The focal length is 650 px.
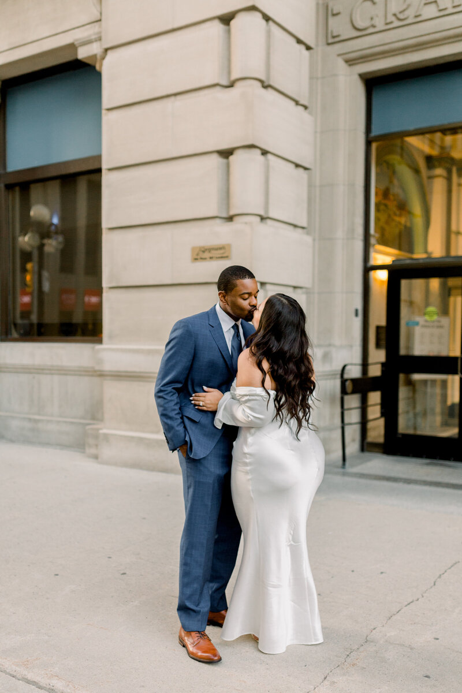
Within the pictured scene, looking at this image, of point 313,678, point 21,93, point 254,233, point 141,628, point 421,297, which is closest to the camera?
point 313,678

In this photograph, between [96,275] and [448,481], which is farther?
[96,275]

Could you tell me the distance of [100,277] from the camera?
9172mm

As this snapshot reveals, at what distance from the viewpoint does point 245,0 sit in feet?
22.6

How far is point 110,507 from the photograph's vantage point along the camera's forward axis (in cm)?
594

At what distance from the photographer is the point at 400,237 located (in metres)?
8.55

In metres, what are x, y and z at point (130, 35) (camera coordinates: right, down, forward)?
(-1.20, -3.70, 7.70)

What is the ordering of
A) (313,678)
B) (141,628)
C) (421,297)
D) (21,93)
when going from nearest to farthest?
(313,678), (141,628), (421,297), (21,93)

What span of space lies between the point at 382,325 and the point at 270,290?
7.23ft

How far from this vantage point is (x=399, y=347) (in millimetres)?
8492

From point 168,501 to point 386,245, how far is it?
4.62 meters

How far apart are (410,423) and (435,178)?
3167 millimetres

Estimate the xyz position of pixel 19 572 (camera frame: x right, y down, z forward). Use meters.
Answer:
(-1.42, 1.52, 4.34)

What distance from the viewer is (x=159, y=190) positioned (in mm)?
7551

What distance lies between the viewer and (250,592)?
323 centimetres

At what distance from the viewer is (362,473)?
7.43 metres

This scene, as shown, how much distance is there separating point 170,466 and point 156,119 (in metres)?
4.01

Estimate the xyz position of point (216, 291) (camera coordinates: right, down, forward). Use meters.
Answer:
(-0.16, -0.62, 7.26)

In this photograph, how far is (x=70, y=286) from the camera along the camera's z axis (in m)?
9.45

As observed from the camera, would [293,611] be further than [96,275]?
No

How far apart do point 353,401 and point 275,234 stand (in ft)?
8.56

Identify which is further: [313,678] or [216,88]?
[216,88]

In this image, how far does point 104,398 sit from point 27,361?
6.53ft
